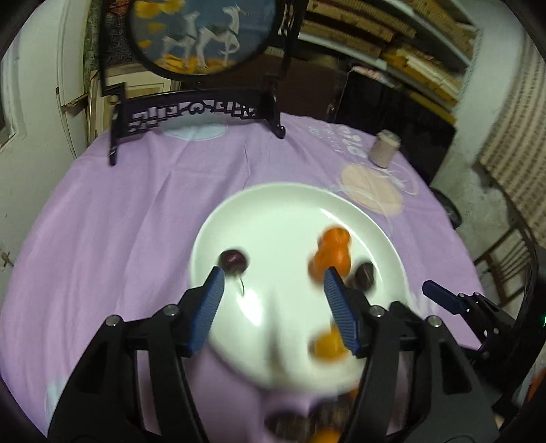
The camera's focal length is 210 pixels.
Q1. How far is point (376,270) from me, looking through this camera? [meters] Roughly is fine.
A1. Point (376,270) sits about 0.25 m away.

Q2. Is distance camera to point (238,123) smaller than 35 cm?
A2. Nope

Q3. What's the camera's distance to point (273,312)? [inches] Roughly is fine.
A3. Somewhere near 8 in.

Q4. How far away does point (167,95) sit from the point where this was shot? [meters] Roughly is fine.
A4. I'd say 0.33 m.

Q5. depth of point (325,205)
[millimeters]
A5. It's 298 mm away.

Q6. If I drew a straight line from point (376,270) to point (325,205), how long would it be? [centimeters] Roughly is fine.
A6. ~12 cm

